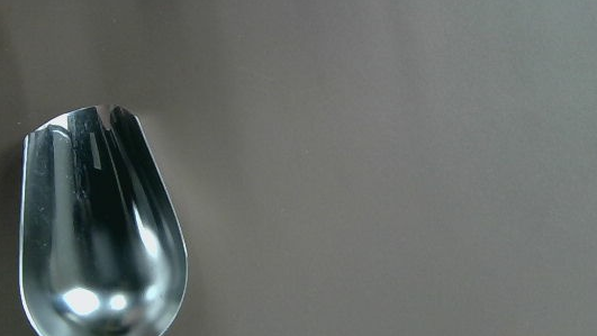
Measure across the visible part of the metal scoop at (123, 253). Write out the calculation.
True size ~ 9.8 cm
Endpoints: (19, 253), (187, 253)
Apparent size = 187 - 19 = 168 px
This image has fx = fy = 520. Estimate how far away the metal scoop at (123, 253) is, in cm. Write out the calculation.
Depth = focal length * true size / apparent size = 520 * 9.8 / 168 = 30.3 cm
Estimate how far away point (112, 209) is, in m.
0.317
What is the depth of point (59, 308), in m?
0.302
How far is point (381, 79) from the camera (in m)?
0.332
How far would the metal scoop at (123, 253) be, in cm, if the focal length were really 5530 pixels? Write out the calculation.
Depth = focal length * true size / apparent size = 5530 * 9.8 / 168 = 322.6 cm
